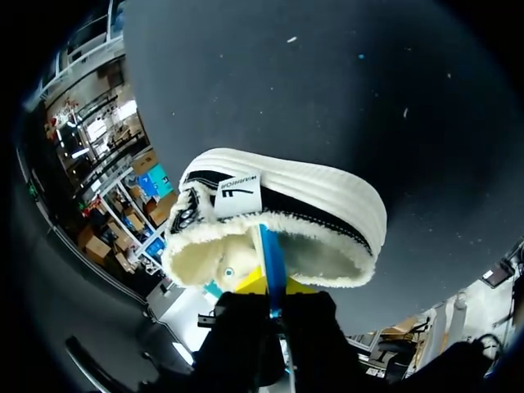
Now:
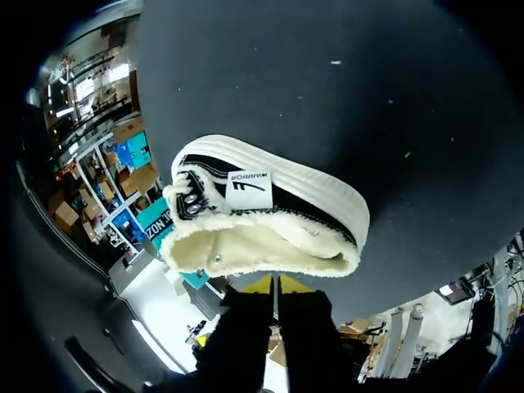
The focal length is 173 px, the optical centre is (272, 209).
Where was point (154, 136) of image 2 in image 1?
[167, 164]
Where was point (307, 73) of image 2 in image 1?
[274, 63]
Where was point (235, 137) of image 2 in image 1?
[232, 148]
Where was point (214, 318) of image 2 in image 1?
hidden
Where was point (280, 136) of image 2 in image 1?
[270, 138]
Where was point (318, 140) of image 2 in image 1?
[308, 131]
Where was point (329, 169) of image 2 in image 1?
[329, 161]
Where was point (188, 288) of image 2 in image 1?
hidden
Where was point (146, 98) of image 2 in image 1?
[151, 130]
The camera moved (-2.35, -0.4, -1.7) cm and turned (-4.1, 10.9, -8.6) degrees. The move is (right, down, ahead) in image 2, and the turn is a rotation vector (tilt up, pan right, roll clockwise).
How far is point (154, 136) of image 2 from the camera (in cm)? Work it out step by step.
In image 1: (167, 164)
Lens distortion: too large to triangulate
Depth by eye ≈ 33.2 cm
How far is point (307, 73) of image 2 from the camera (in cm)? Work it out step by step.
In image 1: (274, 63)
Lens distortion: too large to triangulate
Depth by eye ≈ 9.1 cm
